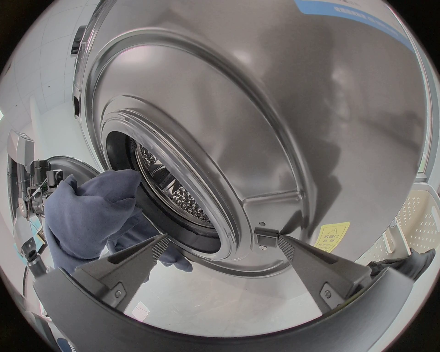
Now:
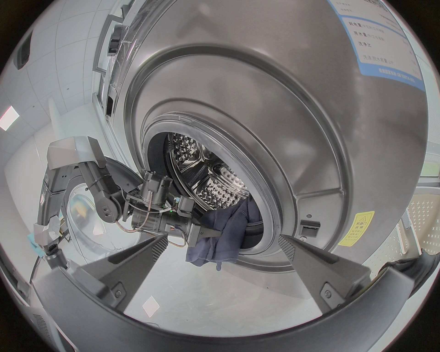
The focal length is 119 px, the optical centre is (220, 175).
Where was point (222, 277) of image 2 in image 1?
[201, 280]
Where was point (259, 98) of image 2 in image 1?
[180, 82]
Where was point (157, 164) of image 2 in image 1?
[121, 164]
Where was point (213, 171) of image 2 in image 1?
hidden
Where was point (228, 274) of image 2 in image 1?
[207, 277]
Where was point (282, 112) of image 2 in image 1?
[204, 94]
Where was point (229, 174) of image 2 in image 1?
hidden
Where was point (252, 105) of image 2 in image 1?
[175, 92]
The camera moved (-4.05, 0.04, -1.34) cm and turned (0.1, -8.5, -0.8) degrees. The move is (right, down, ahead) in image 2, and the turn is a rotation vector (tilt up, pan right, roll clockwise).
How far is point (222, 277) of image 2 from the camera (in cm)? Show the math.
Match in image 1: (201, 280)
Lens distortion: too large to triangulate
Depth by eye ≈ 44.3 cm
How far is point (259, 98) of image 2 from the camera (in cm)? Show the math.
Match in image 1: (180, 82)
Lens distortion: too large to triangulate
Depth by eye ≈ 7.1 cm
